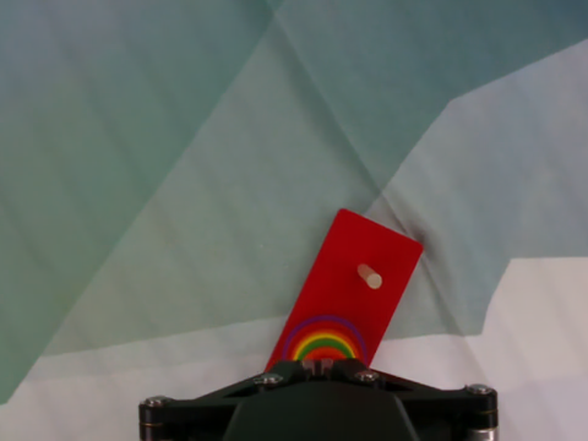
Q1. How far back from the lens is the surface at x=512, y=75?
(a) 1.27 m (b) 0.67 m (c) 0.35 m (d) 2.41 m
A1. c

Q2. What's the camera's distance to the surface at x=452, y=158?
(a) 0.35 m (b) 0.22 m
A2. a

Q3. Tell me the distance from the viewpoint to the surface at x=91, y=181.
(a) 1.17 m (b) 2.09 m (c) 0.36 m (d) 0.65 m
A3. c

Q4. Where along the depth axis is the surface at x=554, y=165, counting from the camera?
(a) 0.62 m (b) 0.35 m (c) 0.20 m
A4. b

